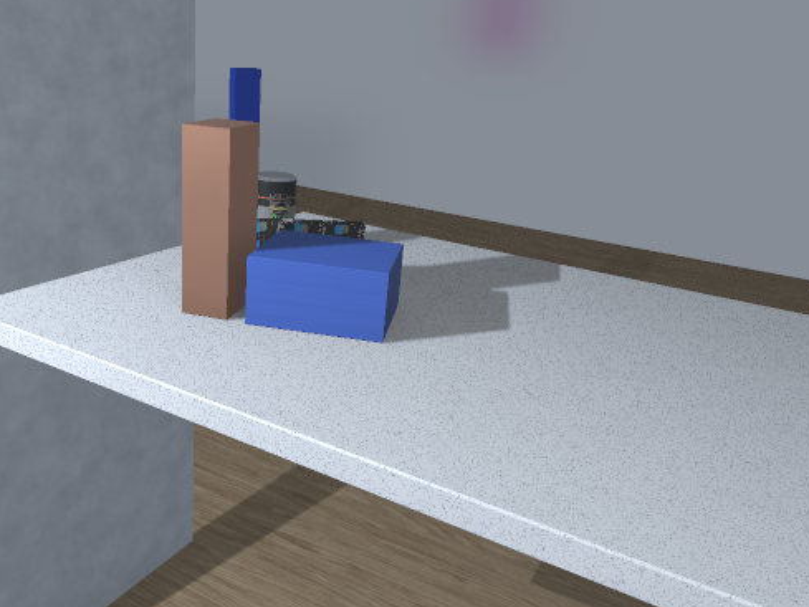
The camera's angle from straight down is 71 degrees.
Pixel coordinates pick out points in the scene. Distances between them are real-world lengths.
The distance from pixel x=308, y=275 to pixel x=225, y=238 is 10 cm.
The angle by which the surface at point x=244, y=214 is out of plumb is 0 degrees.
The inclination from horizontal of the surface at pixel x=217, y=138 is 90 degrees.
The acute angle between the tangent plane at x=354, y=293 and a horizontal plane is 90 degrees.
